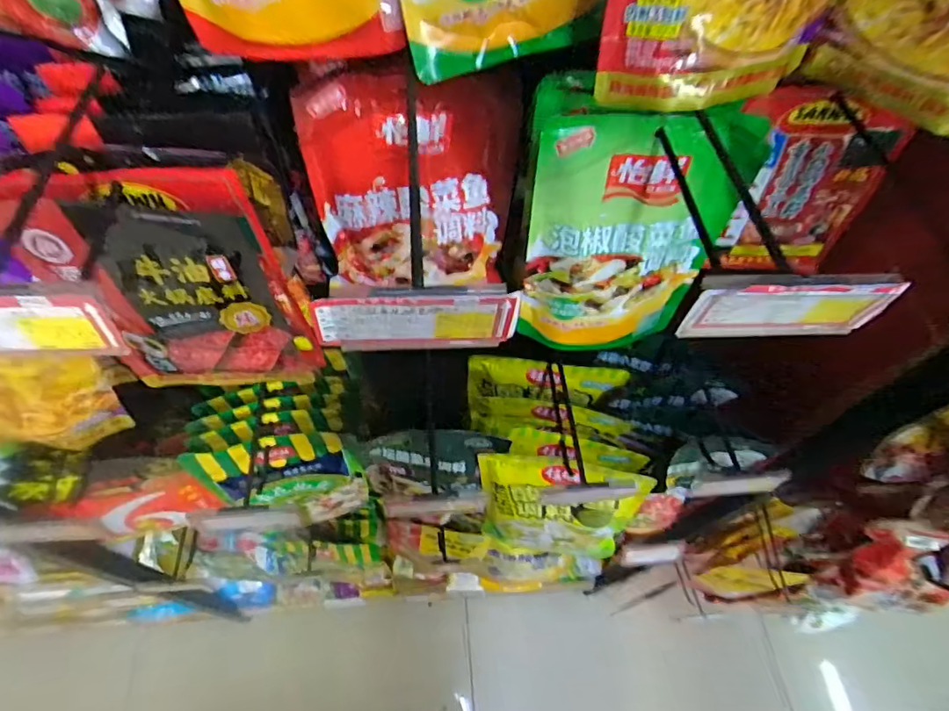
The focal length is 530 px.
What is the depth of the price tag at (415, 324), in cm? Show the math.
Opposite edges: (313, 320), (519, 313)
Physical size ~ 10.1 cm
Size in the image = sqrt((519 - 313)**2 + (320 - 313)**2) = 206 px
Depth = focal length * physical size / size in the image = 530 * 10.1 / 206 = 26.0 cm
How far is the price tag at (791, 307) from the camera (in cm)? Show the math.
Opposite edges: (676, 334), (909, 283)
Physical size ~ 12.3 cm
Size in the image = sqrt((909 - 676)**2 + (334 - 283)**2) = 239 px
Depth = focal length * physical size / size in the image = 530 * 12.3 / 239 = 27.3 cm
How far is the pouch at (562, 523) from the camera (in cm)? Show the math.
Opposite edges: (477, 459), (650, 493)
Physical size ~ 22.9 cm
Size in the image = sqrt((650 - 477)**2 + (493 - 459)**2) = 176 px
Depth = focal length * physical size / size in the image = 530 * 22.9 / 176 = 69.0 cm
